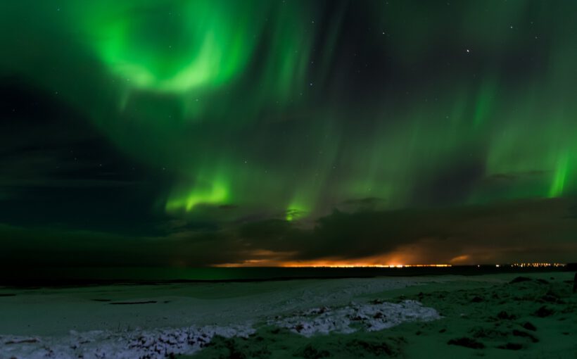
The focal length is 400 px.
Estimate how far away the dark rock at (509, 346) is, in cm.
599.6
